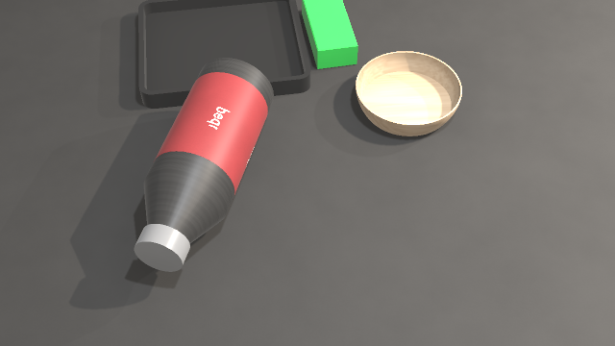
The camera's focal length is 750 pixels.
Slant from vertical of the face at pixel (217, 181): 39 degrees
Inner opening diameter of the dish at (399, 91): 7 cm
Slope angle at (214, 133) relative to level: 21 degrees
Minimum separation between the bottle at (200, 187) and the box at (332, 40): 6 cm
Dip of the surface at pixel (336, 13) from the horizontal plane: 0 degrees
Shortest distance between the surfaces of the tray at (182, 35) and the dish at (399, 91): 4 cm
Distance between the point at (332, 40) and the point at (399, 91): 6 cm
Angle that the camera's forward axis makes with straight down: 40 degrees
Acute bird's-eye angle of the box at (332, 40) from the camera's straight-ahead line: 10 degrees
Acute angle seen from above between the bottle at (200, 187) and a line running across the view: 75 degrees
